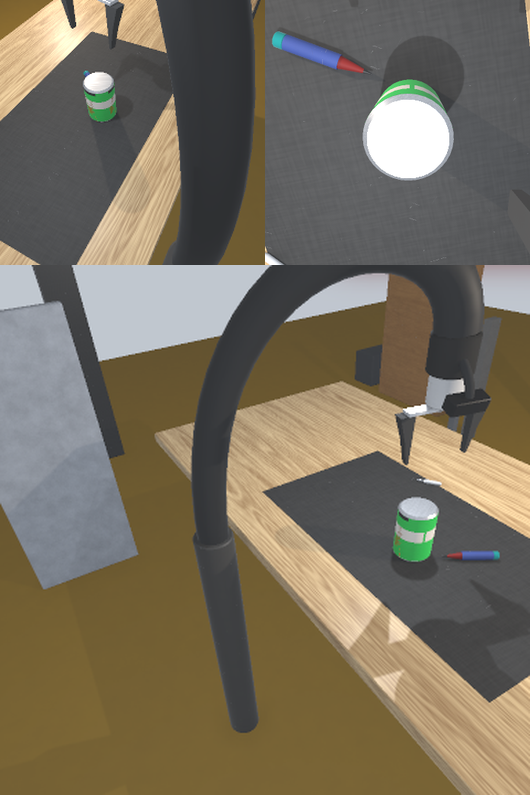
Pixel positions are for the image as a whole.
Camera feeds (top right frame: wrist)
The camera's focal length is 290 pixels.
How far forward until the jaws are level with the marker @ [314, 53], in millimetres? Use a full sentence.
The fingertips would come level with the marker @ [314, 53] after a forward move of 202 millimetres.
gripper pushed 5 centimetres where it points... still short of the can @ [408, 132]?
yes
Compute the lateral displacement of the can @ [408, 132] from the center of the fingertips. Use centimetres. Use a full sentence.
With respect to the gripper tips, the lateral displacement of the can @ [408, 132] is 1.0 centimetres right.
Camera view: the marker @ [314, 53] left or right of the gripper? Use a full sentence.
For alignment with the marker @ [314, 53], the direction of travel is left.
